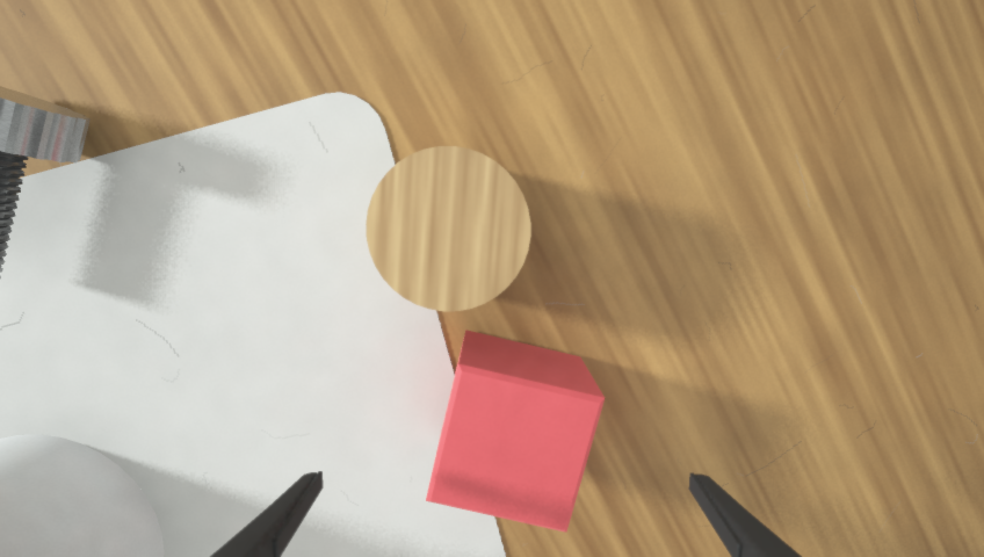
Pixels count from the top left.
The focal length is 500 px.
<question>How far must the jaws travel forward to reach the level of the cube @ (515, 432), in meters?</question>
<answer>0.017m</answer>
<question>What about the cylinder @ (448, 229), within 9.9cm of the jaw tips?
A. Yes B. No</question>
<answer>A</answer>
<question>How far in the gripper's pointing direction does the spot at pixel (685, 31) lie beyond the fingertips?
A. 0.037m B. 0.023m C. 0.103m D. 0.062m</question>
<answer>D</answer>
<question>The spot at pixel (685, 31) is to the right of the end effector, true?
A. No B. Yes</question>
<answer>B</answer>
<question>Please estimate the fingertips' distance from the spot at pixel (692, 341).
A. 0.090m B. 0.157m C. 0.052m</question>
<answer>A</answer>
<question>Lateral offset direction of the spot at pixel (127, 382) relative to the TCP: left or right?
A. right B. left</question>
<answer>B</answer>
